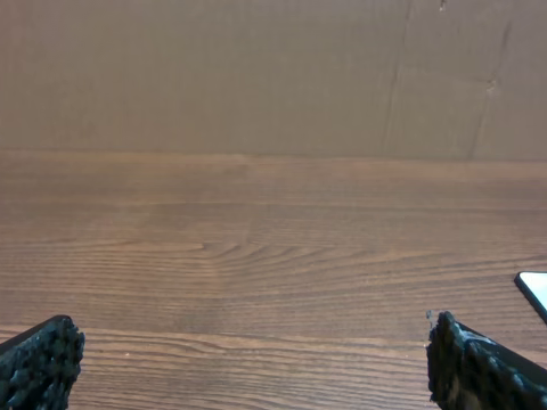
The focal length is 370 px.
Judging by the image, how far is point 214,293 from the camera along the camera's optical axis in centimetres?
34.1

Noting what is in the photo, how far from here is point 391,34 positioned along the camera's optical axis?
0.535 metres

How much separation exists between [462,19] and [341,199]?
1.012 ft

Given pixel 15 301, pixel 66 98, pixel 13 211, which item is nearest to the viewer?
pixel 15 301

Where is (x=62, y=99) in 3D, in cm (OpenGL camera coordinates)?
(-34.8, 17.3, -59.3)

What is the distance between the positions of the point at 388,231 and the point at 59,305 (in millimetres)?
348

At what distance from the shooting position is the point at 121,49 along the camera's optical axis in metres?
0.552

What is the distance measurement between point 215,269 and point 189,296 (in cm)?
4.3

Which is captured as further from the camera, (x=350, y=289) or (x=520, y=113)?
(x=520, y=113)

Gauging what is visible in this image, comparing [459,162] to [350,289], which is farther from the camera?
[459,162]

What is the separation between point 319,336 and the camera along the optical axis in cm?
30.1

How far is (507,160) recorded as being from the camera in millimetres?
620

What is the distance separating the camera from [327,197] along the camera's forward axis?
1.639 ft

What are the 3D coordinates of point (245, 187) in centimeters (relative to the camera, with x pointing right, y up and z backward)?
(-4.0, 2.5, -52.1)

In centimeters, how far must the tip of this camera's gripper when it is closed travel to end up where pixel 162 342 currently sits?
22.8

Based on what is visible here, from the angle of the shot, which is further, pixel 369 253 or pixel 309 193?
pixel 309 193

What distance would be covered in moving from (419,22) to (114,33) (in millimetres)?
444

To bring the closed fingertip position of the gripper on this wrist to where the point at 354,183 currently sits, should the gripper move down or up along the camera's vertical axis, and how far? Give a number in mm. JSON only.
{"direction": "up", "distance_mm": 64}

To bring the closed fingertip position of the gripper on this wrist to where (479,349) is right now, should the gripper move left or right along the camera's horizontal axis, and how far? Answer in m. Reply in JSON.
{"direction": "right", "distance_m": 0.050}

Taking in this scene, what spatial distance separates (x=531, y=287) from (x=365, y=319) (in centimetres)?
16.5

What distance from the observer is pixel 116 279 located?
0.352m

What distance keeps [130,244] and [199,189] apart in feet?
0.466

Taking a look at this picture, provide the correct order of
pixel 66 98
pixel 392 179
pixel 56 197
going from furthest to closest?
pixel 66 98, pixel 392 179, pixel 56 197

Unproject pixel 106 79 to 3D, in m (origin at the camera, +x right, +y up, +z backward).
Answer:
(-0.265, 0.199, -0.574)

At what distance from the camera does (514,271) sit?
1.238 feet

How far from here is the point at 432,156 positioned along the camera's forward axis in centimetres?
62.2

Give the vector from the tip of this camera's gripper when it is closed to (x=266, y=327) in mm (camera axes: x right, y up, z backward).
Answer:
(-2, -68, -213)
